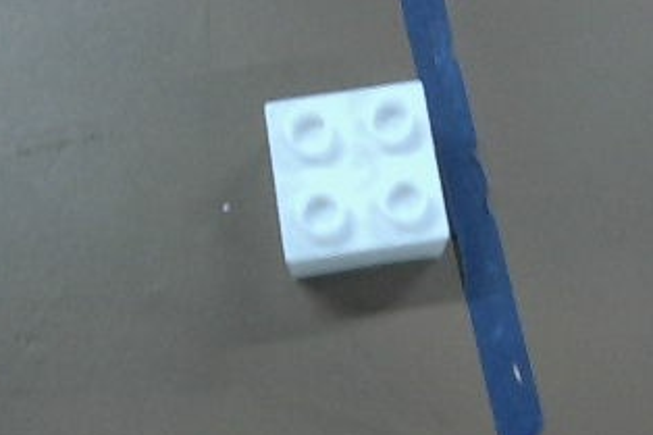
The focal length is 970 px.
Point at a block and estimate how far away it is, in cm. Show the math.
Pixel: (360, 202)
Edge pixels: (343, 92), (369, 265)
Apparent size = sqrt((369 - 343)^2 + (265 - 92)^2) = 175 px
Real size: about 3.5 cm
Depth = focal length * real size / apparent size = 970 * 3.5 / 175 = 19.4 cm
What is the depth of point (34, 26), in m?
0.21
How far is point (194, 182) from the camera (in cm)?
20.7
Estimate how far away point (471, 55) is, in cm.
21.7
